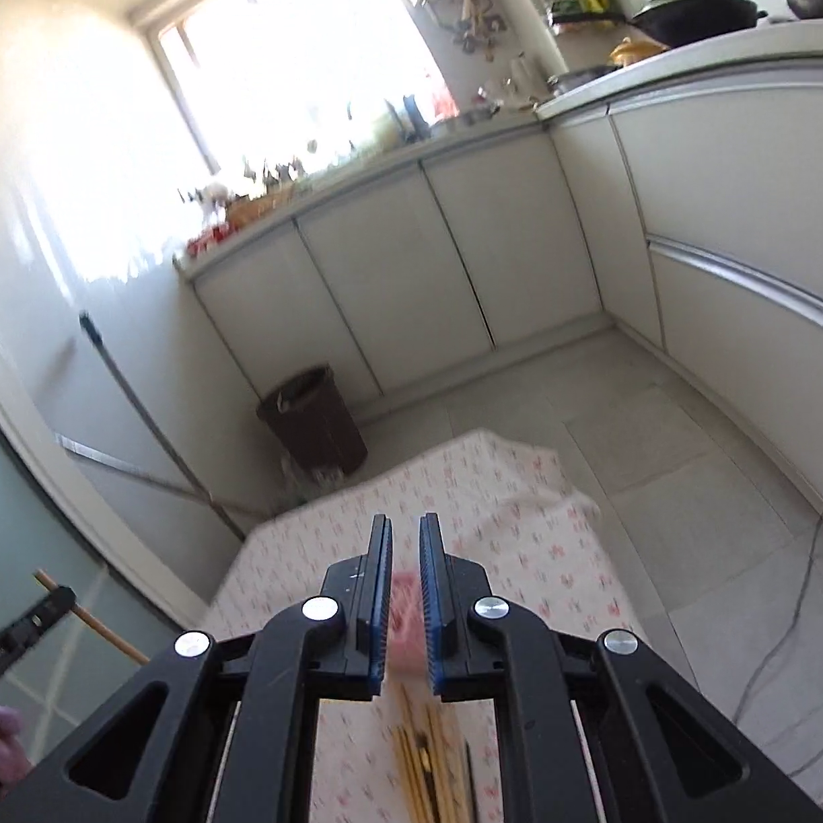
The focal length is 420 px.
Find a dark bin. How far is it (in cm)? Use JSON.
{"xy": [306, 412], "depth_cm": 109.7}
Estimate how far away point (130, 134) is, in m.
0.94
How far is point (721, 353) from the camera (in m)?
0.66
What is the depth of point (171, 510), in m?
0.81
